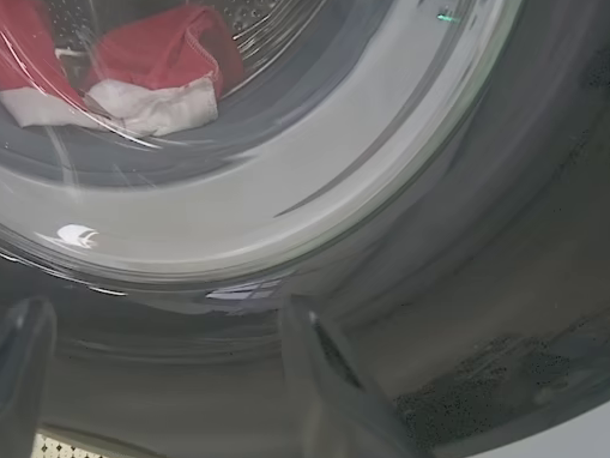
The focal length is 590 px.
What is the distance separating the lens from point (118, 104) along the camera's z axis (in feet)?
1.301

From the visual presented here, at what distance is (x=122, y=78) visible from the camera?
1.301 ft

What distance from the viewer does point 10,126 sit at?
1.160ft

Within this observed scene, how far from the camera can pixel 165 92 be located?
15.81 inches

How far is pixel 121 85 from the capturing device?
15.61 inches

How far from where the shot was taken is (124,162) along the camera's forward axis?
37.6 cm

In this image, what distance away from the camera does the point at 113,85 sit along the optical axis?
39.5 cm
